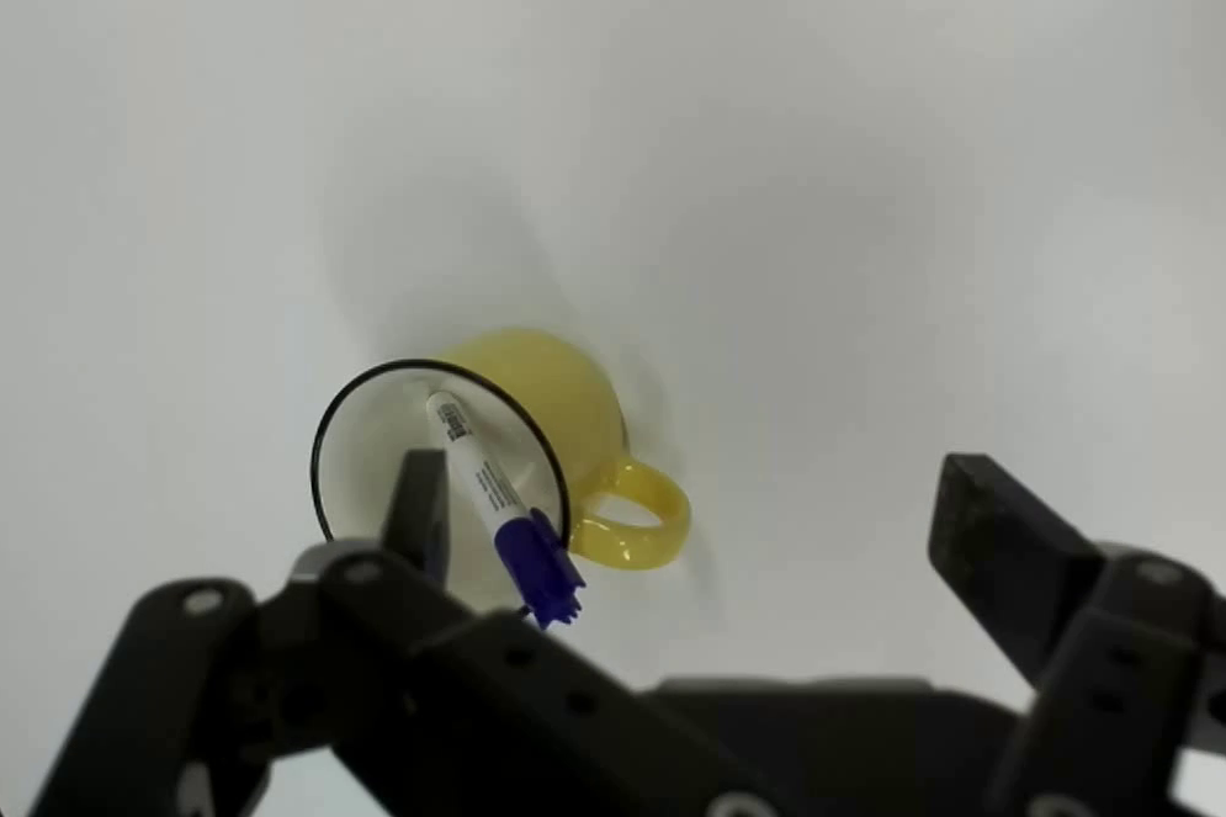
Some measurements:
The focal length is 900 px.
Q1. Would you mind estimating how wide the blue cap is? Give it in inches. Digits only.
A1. 0.7

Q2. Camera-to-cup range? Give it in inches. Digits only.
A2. 12.1

